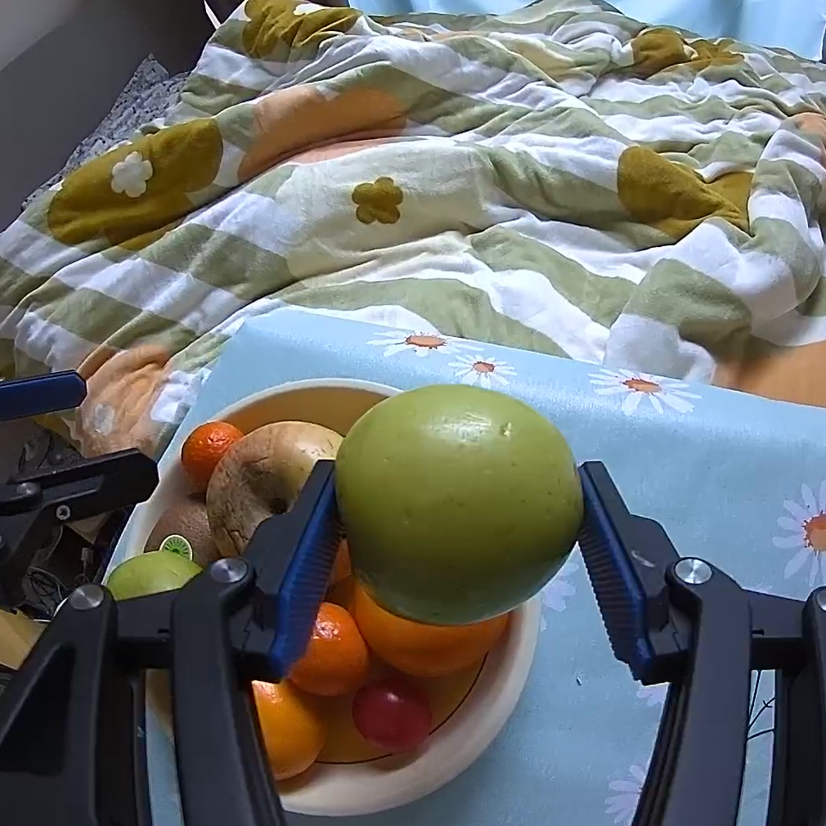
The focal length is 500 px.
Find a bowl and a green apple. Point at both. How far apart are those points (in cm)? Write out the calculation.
Bowl: pixel (475, 702), depth ≈ 15.7 cm
Green apple: pixel (456, 483), depth ≈ 9.4 cm
Difference across the image ≈ 10.9 cm
Depth difference = 15.7 − 9.4 = 6.3 cm
Total distance = √(difference across the image² + depth difference²) = √(10.9² + 6.3²) = 12.6 cm
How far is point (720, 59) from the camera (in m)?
0.722
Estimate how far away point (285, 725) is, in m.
0.137
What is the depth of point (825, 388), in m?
0.353
